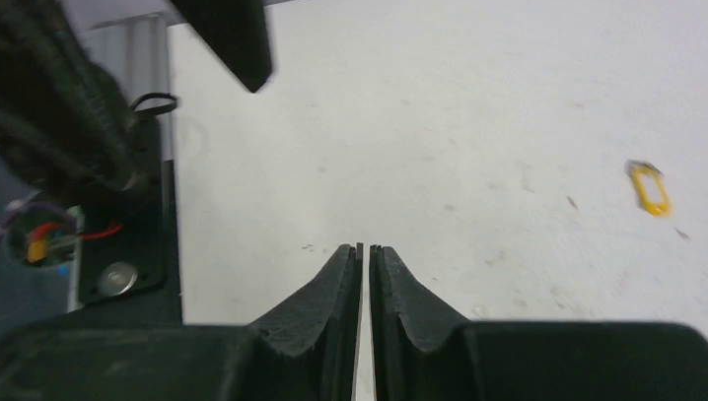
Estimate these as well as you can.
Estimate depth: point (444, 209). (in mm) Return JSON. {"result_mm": 380}
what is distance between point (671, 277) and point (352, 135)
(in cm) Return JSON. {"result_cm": 30.5}
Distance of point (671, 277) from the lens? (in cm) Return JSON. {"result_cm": 32.9}
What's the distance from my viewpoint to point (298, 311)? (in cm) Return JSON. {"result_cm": 8.6}
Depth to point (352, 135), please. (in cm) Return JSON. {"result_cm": 43.6}
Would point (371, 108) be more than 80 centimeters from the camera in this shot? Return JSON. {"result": false}
